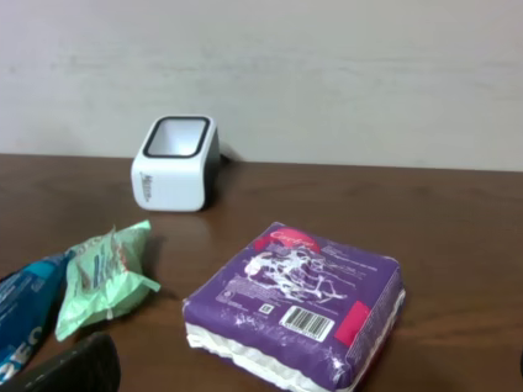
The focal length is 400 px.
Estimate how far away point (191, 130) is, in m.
0.512
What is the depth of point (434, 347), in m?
0.313
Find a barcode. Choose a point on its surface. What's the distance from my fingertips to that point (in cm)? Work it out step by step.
Where the fingertips would meet: pixel (312, 367), depth ~ 9.5 cm
Barcode: pixel (310, 324), depth ~ 25.0 cm
Ahead = object depth - fingertip depth = 25.0 - 9.5 = 15.5 cm
Right of the fingertips ~ -0.2 cm
Down from the fingertips ~ 3.0 cm
Straight-line distance = sqrt(ahead**2 + right**2 + down**2) = sqrt(15.5**2 + (-0.2)**2 + 3.0**2) = 15.8 cm
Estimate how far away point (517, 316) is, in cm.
33.9
